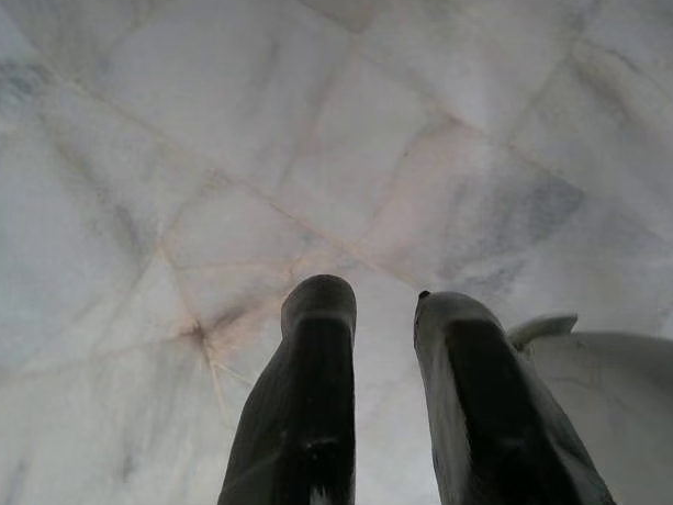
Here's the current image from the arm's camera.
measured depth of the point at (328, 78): 679 mm
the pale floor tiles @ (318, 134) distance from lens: 672 mm
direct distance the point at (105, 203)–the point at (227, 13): 359 mm
